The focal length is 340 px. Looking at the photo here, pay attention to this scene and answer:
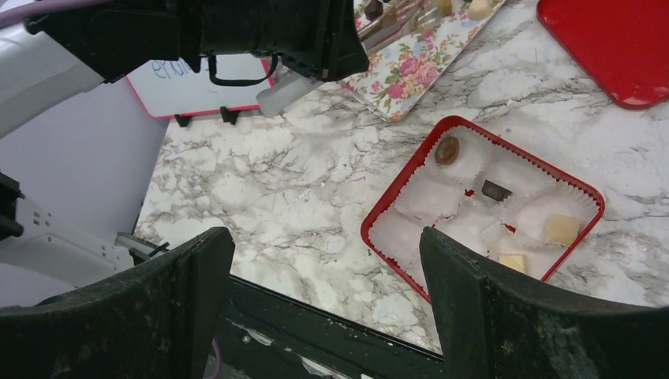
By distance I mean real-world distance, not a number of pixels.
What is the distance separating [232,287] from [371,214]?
299 mm

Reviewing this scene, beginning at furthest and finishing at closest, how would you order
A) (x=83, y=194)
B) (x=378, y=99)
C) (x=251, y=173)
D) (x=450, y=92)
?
(x=83, y=194) → (x=251, y=173) → (x=378, y=99) → (x=450, y=92)

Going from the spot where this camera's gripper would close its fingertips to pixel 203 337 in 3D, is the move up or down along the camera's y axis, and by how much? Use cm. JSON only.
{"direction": "down", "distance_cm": 3.1}

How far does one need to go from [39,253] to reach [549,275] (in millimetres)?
534

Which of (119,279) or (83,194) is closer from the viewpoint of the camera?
(119,279)

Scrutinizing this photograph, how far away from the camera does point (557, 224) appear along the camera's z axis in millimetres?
343

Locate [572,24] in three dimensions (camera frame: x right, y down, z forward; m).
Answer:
(0.277, -0.196, 0.397)

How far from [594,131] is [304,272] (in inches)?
15.79

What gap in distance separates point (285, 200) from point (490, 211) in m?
0.31

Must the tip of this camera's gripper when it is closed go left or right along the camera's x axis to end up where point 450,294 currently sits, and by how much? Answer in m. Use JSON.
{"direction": "right", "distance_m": 0.042}

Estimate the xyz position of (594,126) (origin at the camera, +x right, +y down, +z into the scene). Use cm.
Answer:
(27.8, -7.0, 36.4)

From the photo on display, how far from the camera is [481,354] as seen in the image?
0.281 ft

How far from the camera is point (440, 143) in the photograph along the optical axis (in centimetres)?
42.4

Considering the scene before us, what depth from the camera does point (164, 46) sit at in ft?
0.84

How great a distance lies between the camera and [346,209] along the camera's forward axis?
499mm

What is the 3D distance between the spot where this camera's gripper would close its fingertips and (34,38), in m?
0.24

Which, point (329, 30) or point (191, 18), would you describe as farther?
point (329, 30)

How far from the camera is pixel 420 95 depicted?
18.43 inches

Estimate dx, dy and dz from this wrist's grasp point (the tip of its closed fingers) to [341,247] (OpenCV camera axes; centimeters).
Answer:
(1.3, 6.0, 33.8)

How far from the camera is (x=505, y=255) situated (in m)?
0.37

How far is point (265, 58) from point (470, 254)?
522 millimetres

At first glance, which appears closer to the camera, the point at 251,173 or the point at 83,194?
the point at 251,173

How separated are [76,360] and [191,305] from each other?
0.153 ft

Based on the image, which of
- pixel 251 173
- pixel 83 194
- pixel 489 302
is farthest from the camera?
pixel 83 194

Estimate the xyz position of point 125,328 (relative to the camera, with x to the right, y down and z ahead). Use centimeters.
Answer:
(-4.7, 3.0, 7.5)

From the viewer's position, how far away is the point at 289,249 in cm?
53.3

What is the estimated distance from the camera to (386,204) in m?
0.43
